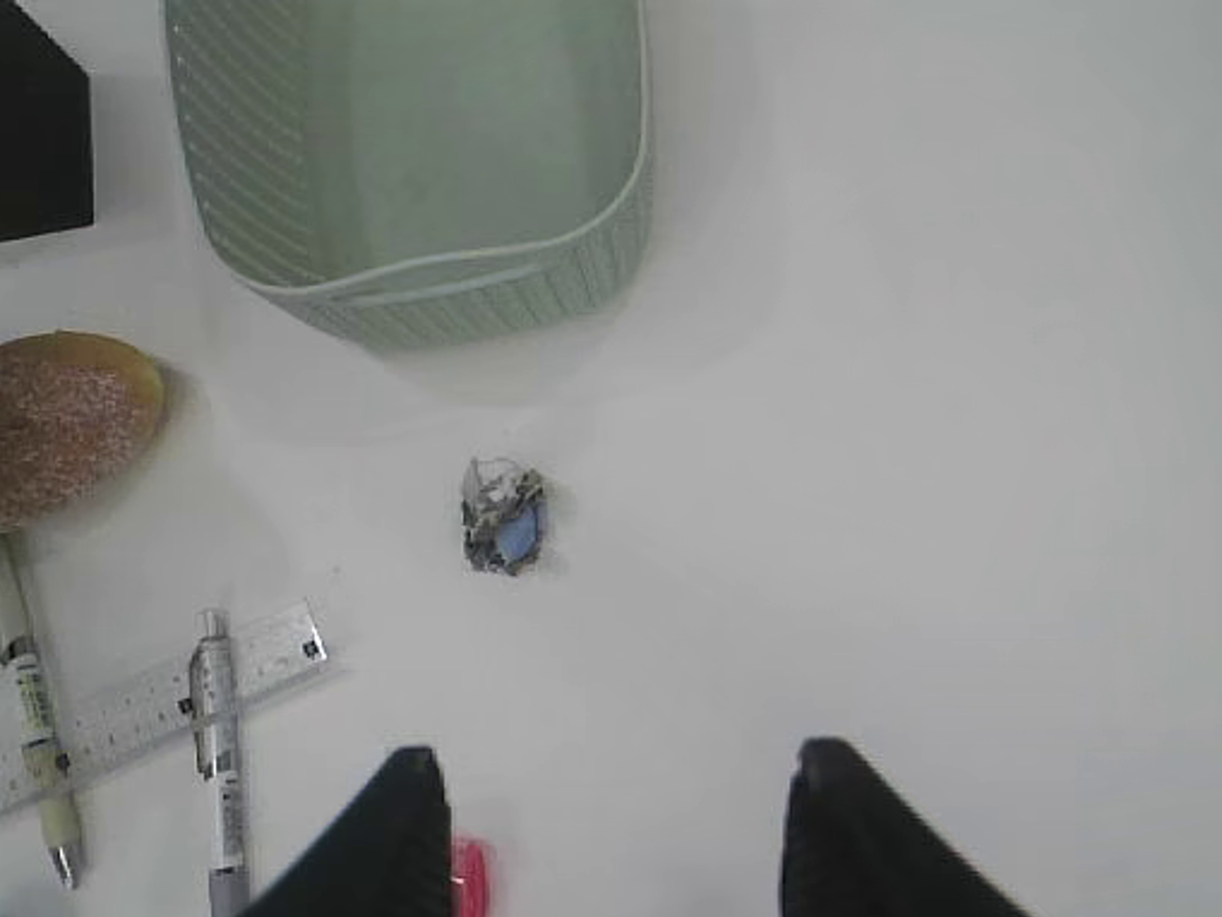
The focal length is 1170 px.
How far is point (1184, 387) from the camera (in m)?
0.416
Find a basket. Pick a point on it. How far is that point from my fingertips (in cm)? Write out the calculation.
Where the fingertips would meet: at (607, 776), depth ≈ 12.1 cm
Basket: at (418, 174), depth ≈ 47.5 cm
Forward = object depth - fingertip depth = 47.5 - 12.1 = 35.4 cm
Right of the fingertips ≈ -7.9 cm
Down from the fingertips ≈ -16.8 cm
Total distance = sqrt(forward^2 + right^2 + down^2) = sqrt(35.4^2 + (-7.9)^2 + (-16.8)^2) = 40.0 cm
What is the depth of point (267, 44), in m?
0.460
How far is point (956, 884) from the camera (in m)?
0.088
